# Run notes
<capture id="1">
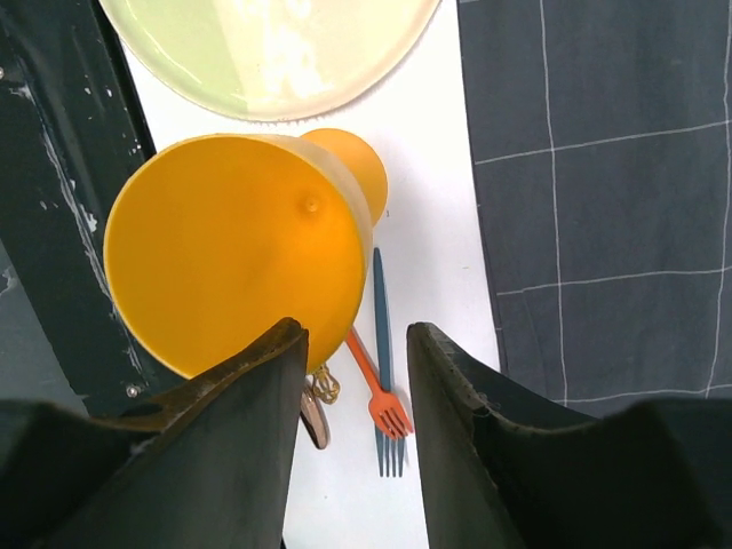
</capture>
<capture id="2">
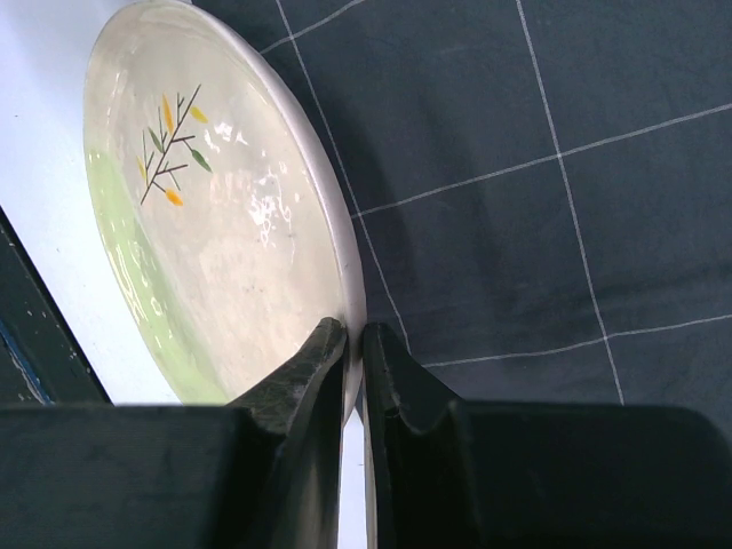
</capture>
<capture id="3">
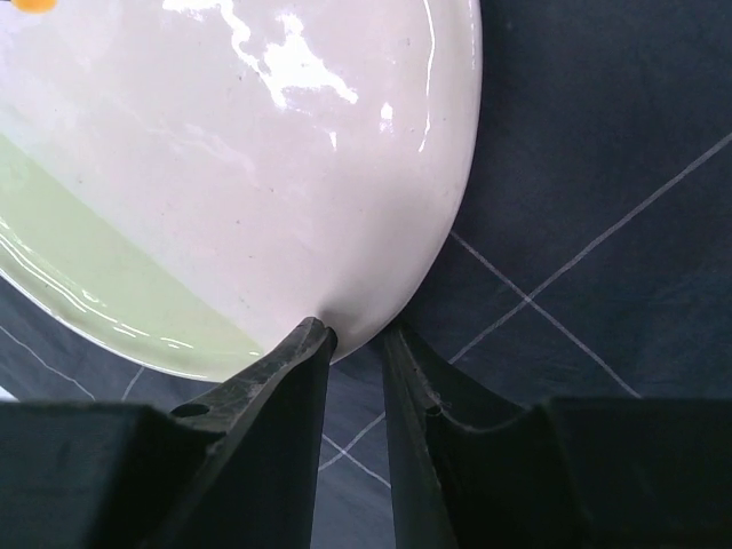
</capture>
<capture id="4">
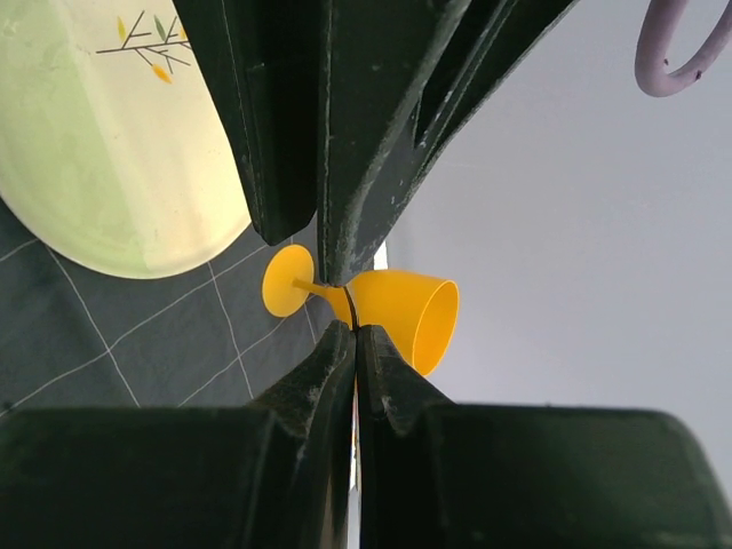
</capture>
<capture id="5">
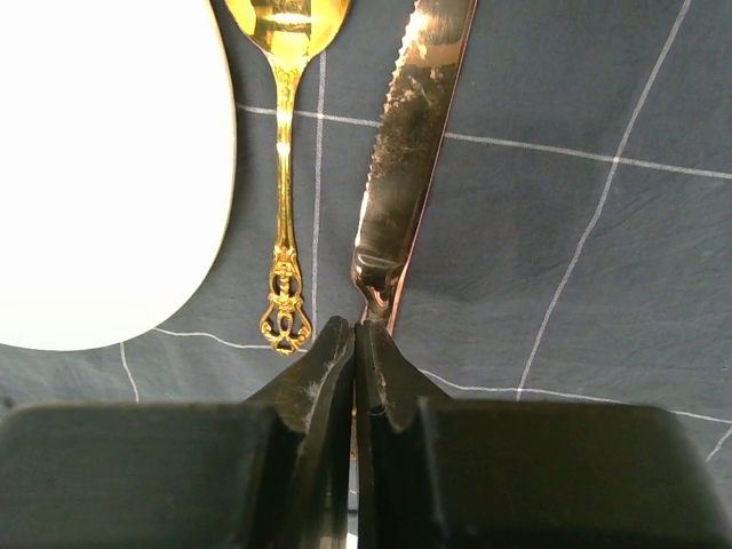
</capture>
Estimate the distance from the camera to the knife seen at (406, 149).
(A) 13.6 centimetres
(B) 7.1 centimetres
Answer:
A
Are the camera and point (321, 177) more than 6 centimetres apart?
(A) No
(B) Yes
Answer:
B
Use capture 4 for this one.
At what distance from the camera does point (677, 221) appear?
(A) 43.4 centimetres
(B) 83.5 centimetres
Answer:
A
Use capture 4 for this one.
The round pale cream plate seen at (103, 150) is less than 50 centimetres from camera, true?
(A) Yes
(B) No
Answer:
A
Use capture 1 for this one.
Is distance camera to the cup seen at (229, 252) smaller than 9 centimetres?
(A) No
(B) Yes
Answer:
A
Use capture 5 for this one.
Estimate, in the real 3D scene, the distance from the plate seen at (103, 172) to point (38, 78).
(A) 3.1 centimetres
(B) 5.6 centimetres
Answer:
A
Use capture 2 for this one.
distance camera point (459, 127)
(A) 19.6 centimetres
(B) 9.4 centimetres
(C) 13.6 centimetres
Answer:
A
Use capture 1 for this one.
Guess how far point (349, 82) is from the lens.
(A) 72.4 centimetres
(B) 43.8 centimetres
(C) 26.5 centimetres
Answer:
C
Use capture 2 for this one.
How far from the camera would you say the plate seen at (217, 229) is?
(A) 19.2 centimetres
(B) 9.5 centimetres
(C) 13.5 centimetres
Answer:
A
